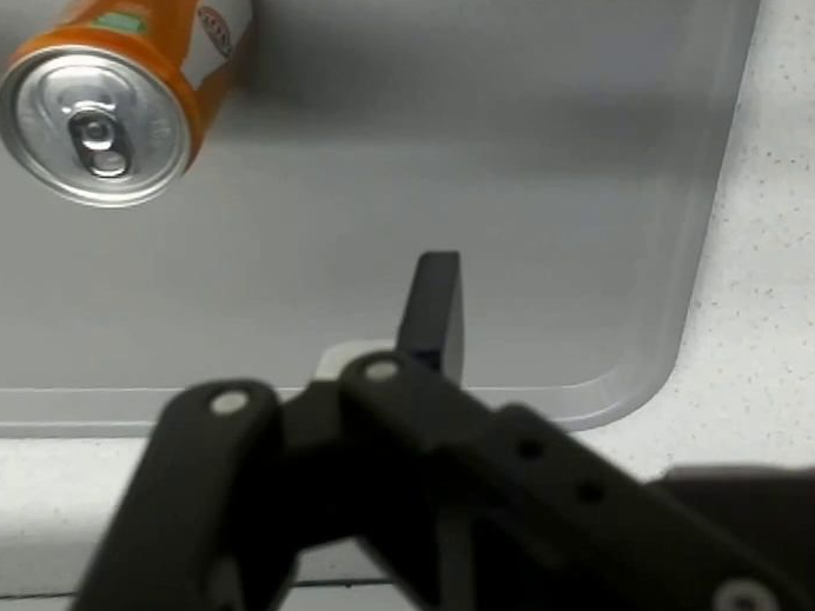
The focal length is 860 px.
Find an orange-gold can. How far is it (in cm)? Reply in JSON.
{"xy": [118, 80], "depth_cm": 24.4}
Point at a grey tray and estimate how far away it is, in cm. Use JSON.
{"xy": [479, 110], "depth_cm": 37.5}
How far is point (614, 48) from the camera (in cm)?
36.5
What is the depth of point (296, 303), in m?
0.425
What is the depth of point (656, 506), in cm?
8.0
